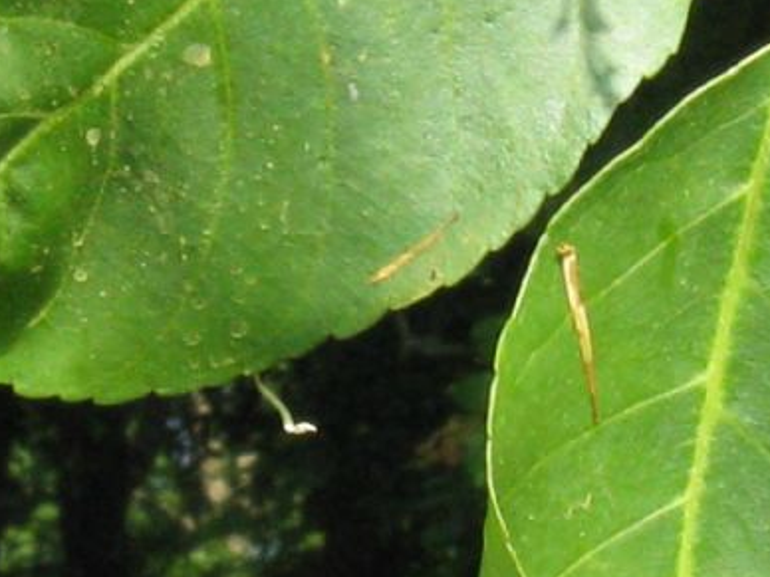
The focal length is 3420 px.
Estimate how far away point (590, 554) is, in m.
0.308
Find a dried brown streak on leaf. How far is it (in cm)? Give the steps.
Position in the image: (580, 324)
Edges: (566, 244), (598, 421)
Size in the image = sqrt((598 - 566)**2 + (421 - 244)**2) = 180 px
Physical size ~ 1.6 cm
Depth = focal length * physical size / size in the image = 3420 * 1.6 / 180 = 30.4 cm
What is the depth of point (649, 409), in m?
0.311
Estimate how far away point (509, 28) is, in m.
0.315
